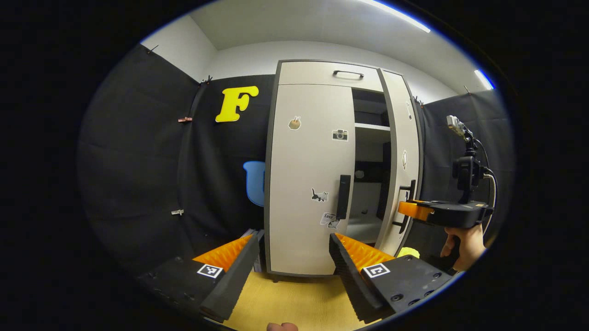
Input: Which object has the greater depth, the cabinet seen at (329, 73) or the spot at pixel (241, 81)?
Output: The spot at pixel (241, 81).
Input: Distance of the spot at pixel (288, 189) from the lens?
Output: 44.6 cm.
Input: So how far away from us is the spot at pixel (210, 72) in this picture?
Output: 91.6 cm.
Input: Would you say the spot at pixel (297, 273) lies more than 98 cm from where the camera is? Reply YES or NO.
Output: NO.
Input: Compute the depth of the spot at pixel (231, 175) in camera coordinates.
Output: 88.4 cm.
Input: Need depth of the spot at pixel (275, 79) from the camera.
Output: 45.0 cm.
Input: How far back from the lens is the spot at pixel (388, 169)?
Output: 63.1 cm.
